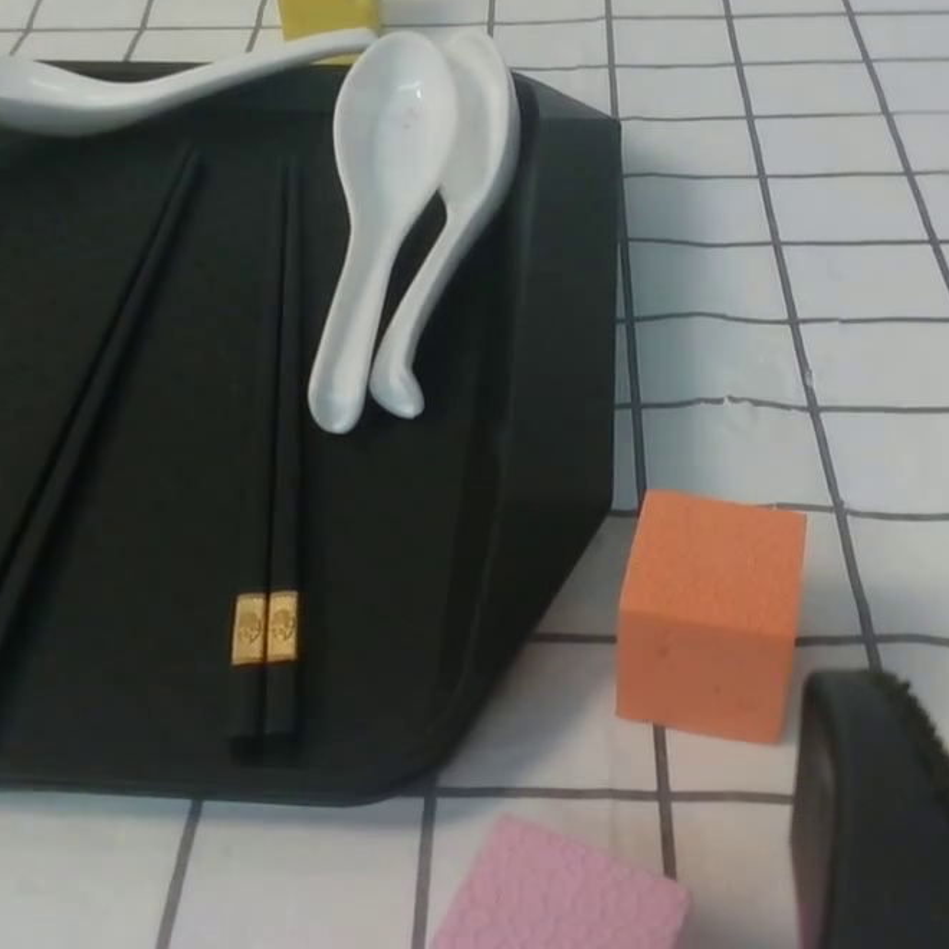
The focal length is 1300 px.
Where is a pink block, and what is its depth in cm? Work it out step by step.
Pixel: (562, 897)
Endpoints: (462, 883), (679, 883)
Span in pixels = 679 - 462 = 217 px
Actual span ~ 3.7 cm
Depth = focal length * actual span / span in pixels = 1300 * 3.7 / 217 = 22.2 cm
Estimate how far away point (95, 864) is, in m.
0.271
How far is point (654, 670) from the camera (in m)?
0.271
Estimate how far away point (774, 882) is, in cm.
25.2
